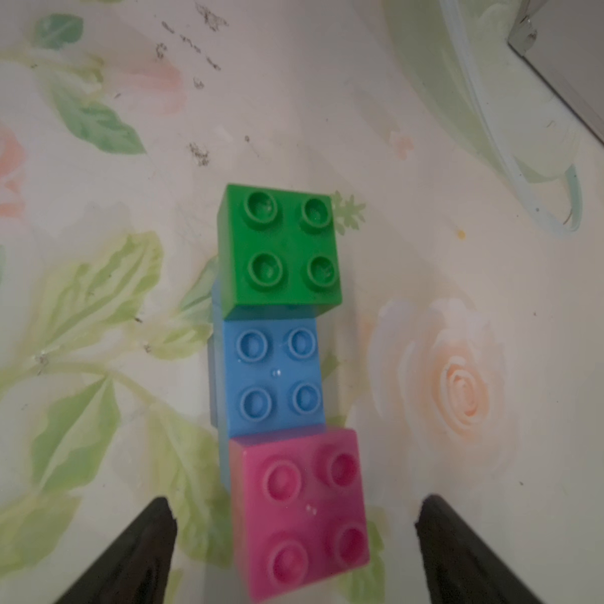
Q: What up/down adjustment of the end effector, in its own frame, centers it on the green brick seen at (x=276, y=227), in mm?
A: For the arm to point straight at the green brick seen at (x=276, y=227), its up/down shift in the end effector's frame is 64 mm up.
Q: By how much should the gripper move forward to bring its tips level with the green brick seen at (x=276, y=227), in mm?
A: For the fingertips to be even with the green brick seen at (x=276, y=227), the arm must advance 38 mm.
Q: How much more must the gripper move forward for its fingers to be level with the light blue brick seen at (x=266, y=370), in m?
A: The light blue brick seen at (x=266, y=370) lies ahead of the gripper tips, along the gripper axis, by 0.028 m.
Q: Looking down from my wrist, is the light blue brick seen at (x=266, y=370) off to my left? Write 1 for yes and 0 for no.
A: 1
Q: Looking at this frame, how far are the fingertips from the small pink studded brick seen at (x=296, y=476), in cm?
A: The Euclidean distance from the gripper fingertips to the small pink studded brick seen at (x=296, y=476) is 1.4 cm.
